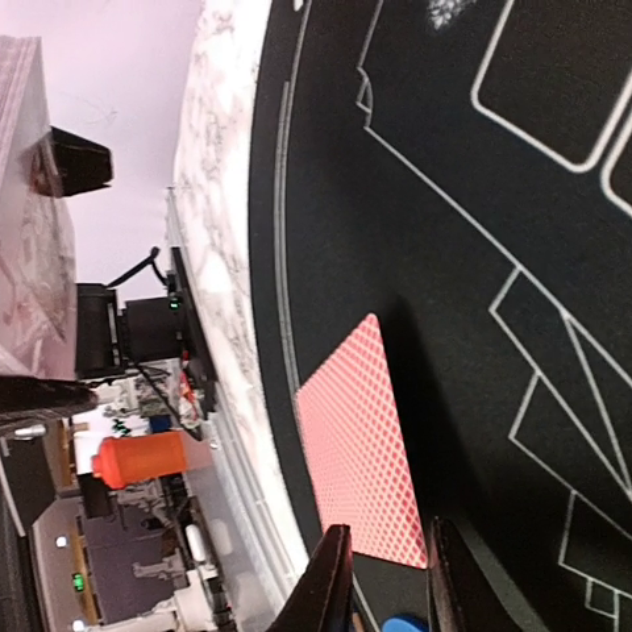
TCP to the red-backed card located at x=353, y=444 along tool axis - 4 centimetres
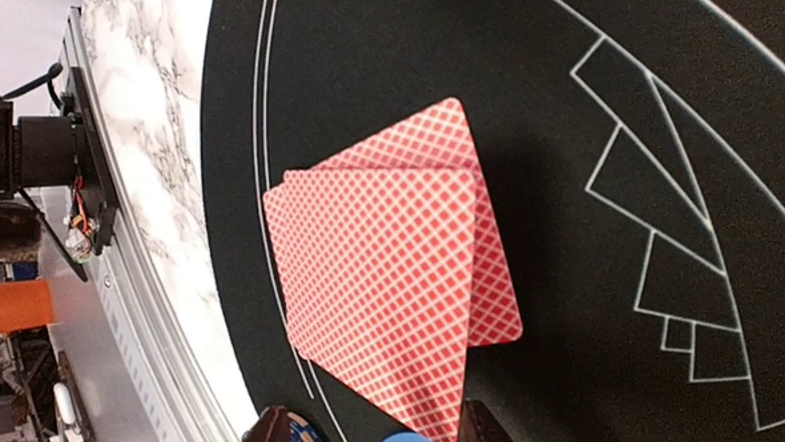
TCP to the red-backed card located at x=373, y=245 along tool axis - 4 centimetres
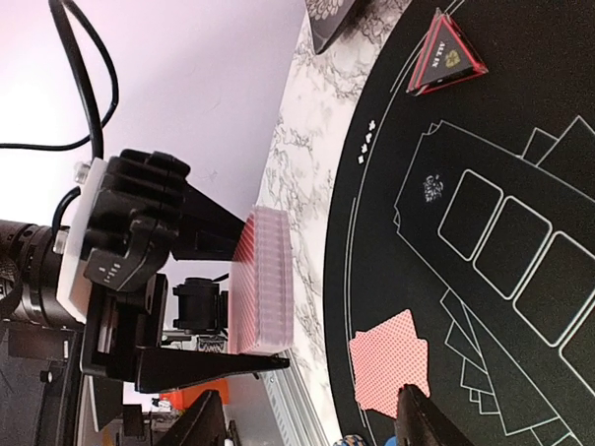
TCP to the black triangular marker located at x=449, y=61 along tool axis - 16 centimetres
